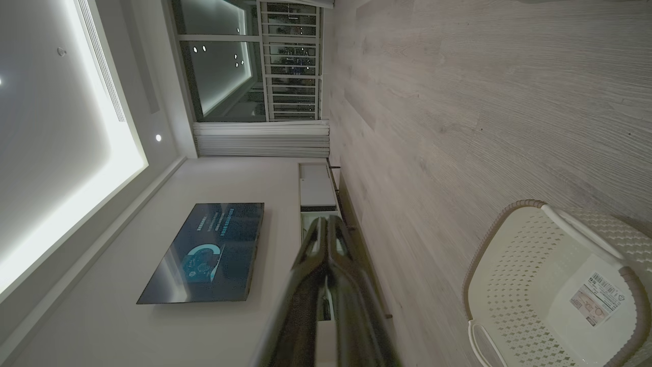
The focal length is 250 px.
Do you think the spot at pixel 368,158 or the spot at pixel 234,62 is closer to the camera? -> The spot at pixel 368,158
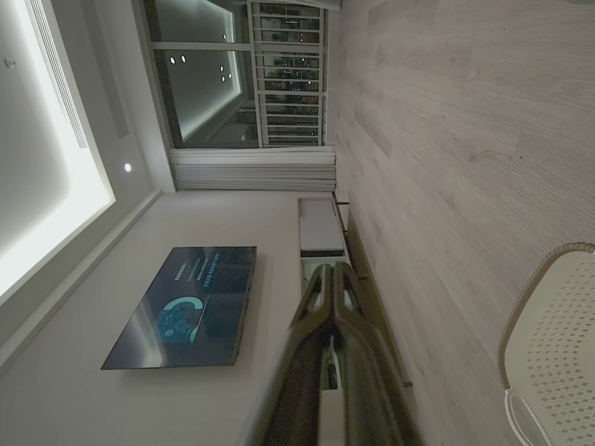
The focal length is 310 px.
Do you think the spot at pixel 119,279 or the spot at pixel 473,95 is closer to the camera? -> The spot at pixel 473,95
